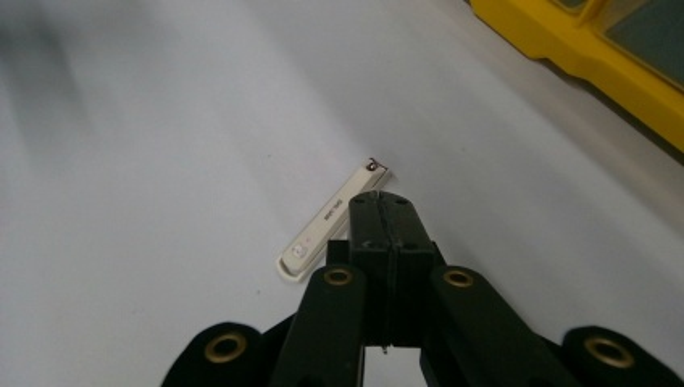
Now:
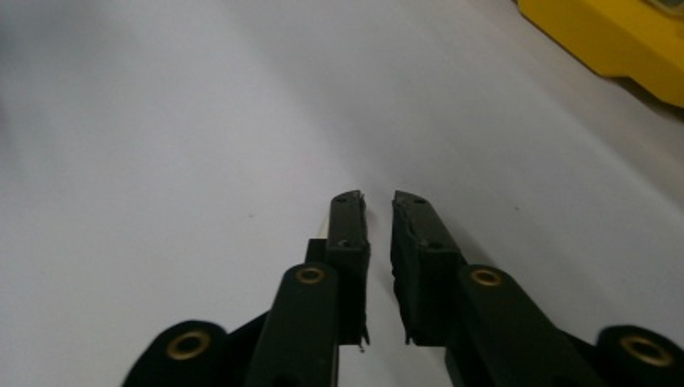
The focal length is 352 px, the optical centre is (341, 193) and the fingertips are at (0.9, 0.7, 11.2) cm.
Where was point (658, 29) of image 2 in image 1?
[562, 23]
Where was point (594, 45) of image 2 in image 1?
[523, 35]
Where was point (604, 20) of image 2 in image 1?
[526, 16]
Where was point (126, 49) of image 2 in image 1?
[171, 40]
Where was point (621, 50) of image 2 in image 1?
[540, 39]
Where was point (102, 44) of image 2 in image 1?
[152, 36]
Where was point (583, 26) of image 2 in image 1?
[514, 21]
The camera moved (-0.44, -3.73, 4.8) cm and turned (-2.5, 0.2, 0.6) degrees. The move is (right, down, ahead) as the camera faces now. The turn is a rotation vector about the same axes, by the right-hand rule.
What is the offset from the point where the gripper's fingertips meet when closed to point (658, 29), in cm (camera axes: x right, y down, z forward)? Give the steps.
Match in image 1: (562, 23)
Lens distortion: small
Without the rotation = (562, 23) rotated by (2.5, -0.2, -0.6) degrees = (563, 2)
Parallax in x = 563 - 658 = -95 px
Pixels from centre = 563 - 341 = 222 px
Depth = (focal length * move right - pixels from centre * move ahead) / parallax = (352 * (-0.44) - 222 * 4.8) / (-95) = (-154.88 - 1065.6) / (-95) = -1220.48 / (-95) = 12.8 cm
Right of the camera = (x - centre x) * depth / focal length = (658 - 341) * 12.8 / 352 = 11.5 cm
Down from the camera = (y - centre y) * depth / focal length = (29 - 193) * 12.8 / 352 = -6.0 cm
From the fingertips = (right, down, depth) - fingertips = (11.5, -6.0, 12.8) - (0.9, 0.7, 11.2) = (10.6, -6.7, 1.6) cm
If I closed now, would that point be between the fingertips? no
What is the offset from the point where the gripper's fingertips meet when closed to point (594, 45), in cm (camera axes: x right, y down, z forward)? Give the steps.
Match in image 1: (523, 35)
Lens distortion: small
Without the rotation = (523, 35) rotated by (2.5, -0.2, -0.6) degrees = (523, 15)
Parallax in x = 523 - 594 = -71 px
Pixels from centre = 523 - 341 = 182 px
Depth = (focal length * move right - pixels from centre * move ahead) / parallax = (352 * (-0.44) - 182 * 4.8) / (-71) = (-154.88 - 873.6) / (-71) = -1028.48 / (-71) = 14.5 cm
Right of the camera = (x - centre x) * depth / focal length = (594 - 341) * 14.5 / 352 = 10.4 cm
Down from the camera = (y - centre y) * depth / focal length = (45 - 193) * 14.5 / 352 = -6.1 cm
From the fingertips = (right, down, depth) - fingertips = (10.4, -6.1, 14.5) - (0.9, 0.7, 11.2) = (9.5, -6.8, 3.3) cm
If I closed now, would that point be between the fingertips? no
